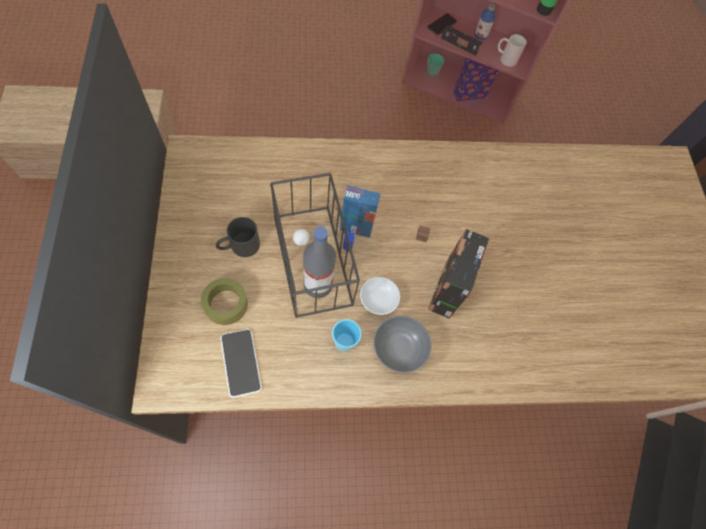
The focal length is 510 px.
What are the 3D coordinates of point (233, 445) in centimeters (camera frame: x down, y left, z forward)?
(65.6, 43.2, 185.6)

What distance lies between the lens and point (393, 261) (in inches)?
55.09

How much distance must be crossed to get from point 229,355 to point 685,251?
1.311 m

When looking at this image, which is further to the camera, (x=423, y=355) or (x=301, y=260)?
(x=301, y=260)

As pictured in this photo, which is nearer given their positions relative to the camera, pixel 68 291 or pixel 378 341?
pixel 68 291

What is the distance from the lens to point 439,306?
1300 millimetres

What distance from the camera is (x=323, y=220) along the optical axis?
143.2 cm

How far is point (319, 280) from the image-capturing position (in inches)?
48.28

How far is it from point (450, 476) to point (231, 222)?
1238 mm

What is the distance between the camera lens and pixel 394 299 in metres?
1.344

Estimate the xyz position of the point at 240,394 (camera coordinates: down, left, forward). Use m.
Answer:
(0.309, 0.267, 1.217)

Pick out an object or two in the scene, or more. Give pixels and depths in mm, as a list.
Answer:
- cup (346, 334): 1301 mm
- box (359, 211): 1305 mm
- ball (301, 237): 1358 mm
- mug (241, 234): 1391 mm

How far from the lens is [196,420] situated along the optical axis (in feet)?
6.170

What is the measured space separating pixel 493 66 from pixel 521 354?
1.496 meters

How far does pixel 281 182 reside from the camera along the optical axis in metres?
1.266

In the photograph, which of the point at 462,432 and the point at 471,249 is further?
the point at 462,432

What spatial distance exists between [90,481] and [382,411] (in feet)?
3.449

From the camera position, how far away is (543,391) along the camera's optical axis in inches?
50.72
